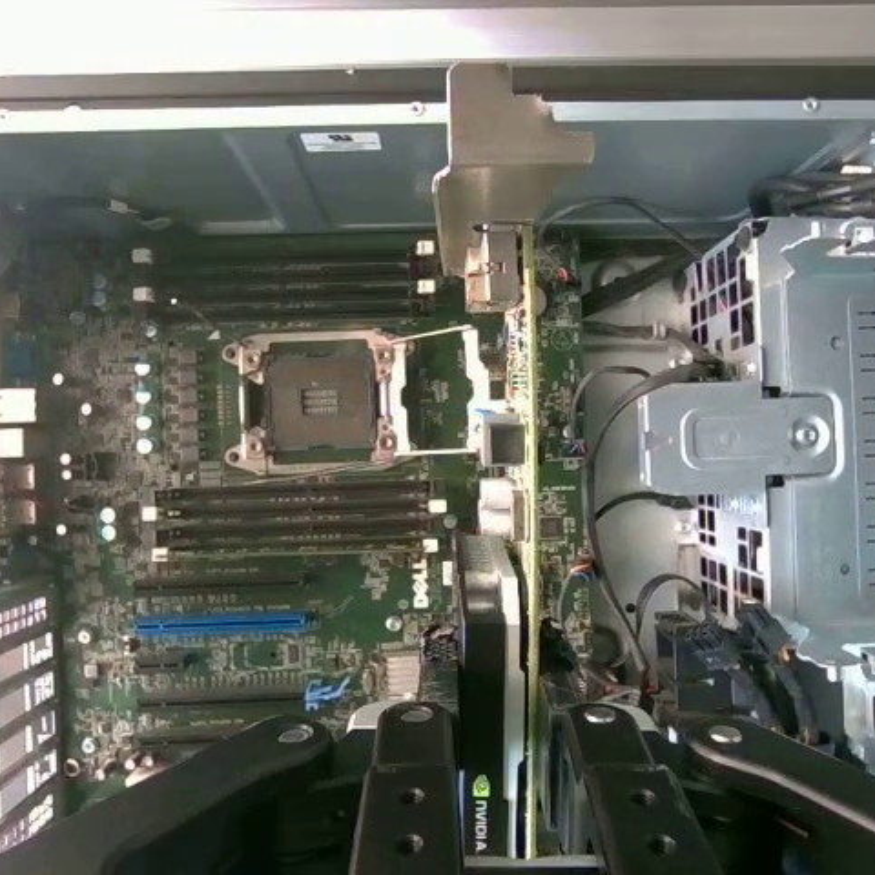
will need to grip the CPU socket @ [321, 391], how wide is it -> Approximately 0.085 meters.
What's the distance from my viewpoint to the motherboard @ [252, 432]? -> Approximately 0.383 meters.
